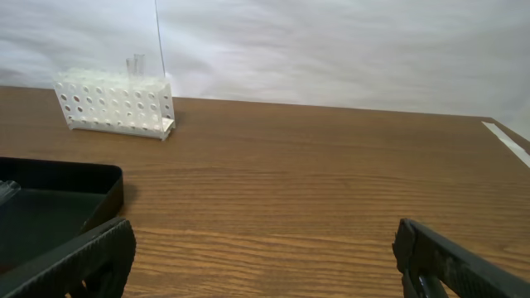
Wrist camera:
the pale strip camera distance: 555 mm.
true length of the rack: 184 mm.
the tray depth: 333 mm.
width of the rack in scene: 100 mm.
